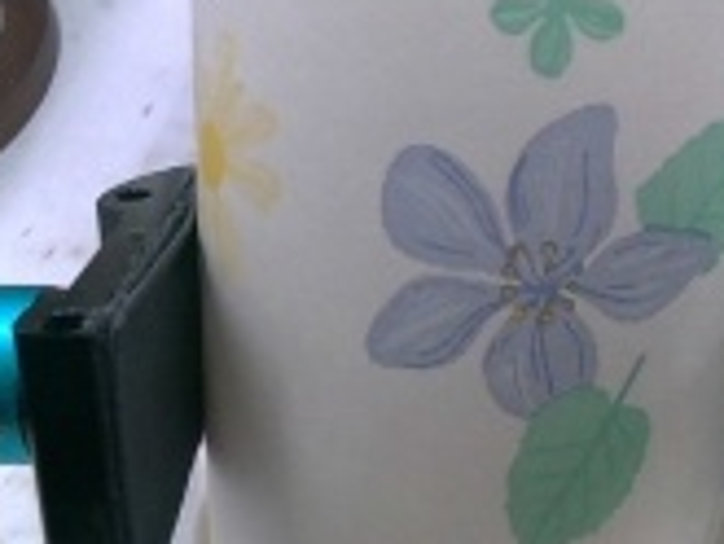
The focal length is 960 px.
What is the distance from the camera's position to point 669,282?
72 mm

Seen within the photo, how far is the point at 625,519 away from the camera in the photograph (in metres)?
0.079

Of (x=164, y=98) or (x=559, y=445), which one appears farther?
(x=164, y=98)

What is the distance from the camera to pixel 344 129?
0.222ft

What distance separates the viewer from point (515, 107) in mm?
65

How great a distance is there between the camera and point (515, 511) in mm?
77

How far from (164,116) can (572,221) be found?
0.650 feet

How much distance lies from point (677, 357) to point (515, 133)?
2.4cm

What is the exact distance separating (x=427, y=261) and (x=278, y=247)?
12 millimetres

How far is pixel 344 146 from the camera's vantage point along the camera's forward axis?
68mm

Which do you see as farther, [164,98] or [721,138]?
[164,98]

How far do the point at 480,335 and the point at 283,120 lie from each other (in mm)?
22

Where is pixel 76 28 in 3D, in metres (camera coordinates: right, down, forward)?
(-0.081, -0.070, 0.271)

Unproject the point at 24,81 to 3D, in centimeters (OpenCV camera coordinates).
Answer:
(-8.9, -5.0, 25.0)

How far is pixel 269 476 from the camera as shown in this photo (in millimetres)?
82

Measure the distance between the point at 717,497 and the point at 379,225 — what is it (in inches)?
1.71

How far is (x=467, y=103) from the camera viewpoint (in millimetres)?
65

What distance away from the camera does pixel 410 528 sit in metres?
0.078

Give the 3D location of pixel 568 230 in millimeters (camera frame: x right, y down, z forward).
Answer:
(15, -3, 68)

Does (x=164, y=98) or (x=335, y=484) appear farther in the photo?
(x=164, y=98)
